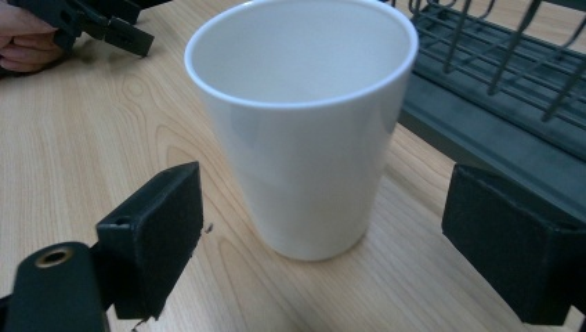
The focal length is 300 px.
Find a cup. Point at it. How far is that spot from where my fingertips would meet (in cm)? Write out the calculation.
Where the fingertips would meet: pixel (316, 183), depth ~ 11.2 cm
Cup: pixel (304, 125), depth ~ 7.9 cm
Forward = object depth - fingertip depth = 7.9 - 11.2 = -3.3 cm
Right of the fingertips ~ -0.6 cm
Down from the fingertips ~ -1.7 cm
Straight-line distance = sqrt(forward**2 + right**2 + down**2) = sqrt((-3.3)**2 + (-0.6)**2 + (-1.7)**2) = 3.8 cm
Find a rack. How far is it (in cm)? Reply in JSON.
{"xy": [498, 89], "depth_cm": 15.5}
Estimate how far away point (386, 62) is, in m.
0.115
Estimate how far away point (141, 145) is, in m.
0.220
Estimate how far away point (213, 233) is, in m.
0.167
